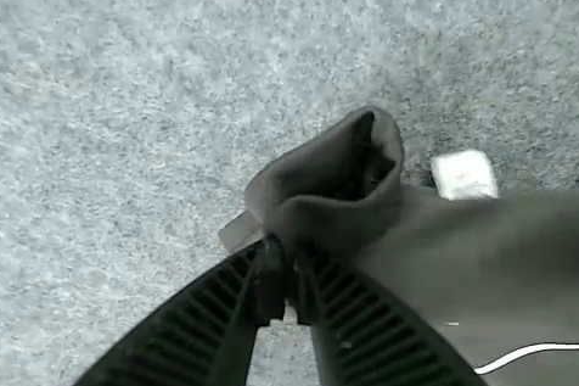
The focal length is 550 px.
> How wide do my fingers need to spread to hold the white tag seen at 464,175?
2 centimetres
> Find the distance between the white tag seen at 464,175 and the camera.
17 centimetres
